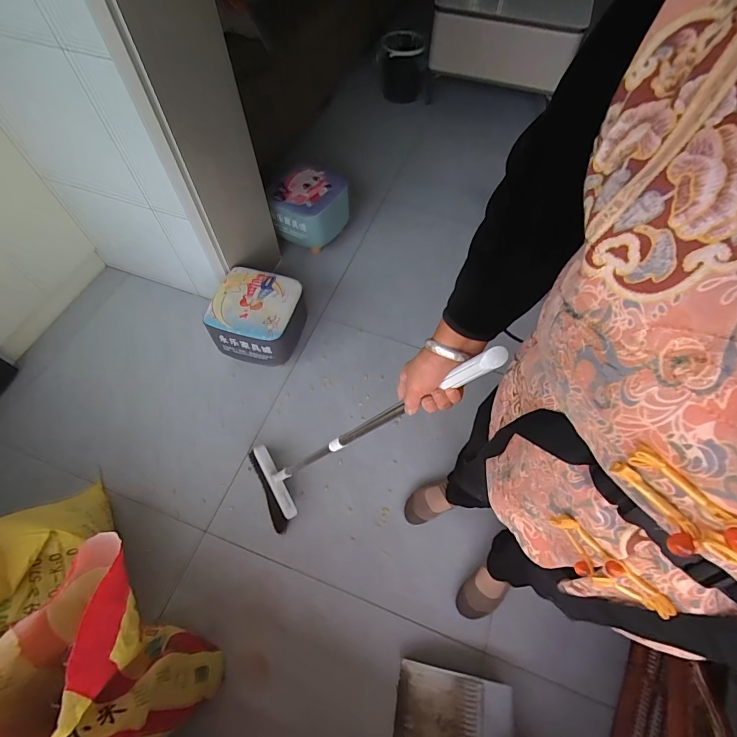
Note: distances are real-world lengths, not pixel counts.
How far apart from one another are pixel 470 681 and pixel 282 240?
4.976 ft

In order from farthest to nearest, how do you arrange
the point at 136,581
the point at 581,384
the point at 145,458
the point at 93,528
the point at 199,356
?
1. the point at 199,356
2. the point at 145,458
3. the point at 136,581
4. the point at 93,528
5. the point at 581,384

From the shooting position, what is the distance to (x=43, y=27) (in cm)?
76.5

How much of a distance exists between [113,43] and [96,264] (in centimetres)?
91.1

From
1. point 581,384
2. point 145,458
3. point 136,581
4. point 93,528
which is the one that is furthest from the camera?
point 145,458

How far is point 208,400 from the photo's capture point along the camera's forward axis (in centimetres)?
129.5

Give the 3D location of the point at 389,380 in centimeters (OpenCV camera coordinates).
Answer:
(7.1, 4.0, 135.7)

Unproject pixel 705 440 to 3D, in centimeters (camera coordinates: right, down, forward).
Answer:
(13.5, 2.9, 15.8)

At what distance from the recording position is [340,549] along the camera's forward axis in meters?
1.078

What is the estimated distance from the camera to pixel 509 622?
3.272 ft

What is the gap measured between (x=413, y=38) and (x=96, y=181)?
175.8cm

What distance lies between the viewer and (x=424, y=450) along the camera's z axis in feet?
3.896

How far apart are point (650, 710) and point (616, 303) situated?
0.880 metres

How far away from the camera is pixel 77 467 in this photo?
1.187m

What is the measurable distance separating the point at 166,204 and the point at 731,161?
48.68 inches

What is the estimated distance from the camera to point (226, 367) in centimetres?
132.6

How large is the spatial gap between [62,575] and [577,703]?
1198mm

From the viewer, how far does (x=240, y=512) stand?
112.0 centimetres

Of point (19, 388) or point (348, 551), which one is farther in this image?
point (19, 388)

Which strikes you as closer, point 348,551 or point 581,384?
point 581,384

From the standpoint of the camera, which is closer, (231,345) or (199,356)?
(231,345)

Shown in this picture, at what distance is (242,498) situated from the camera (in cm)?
113.6

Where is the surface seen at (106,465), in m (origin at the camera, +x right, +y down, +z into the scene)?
(-0.790, 0.291, 1.186)
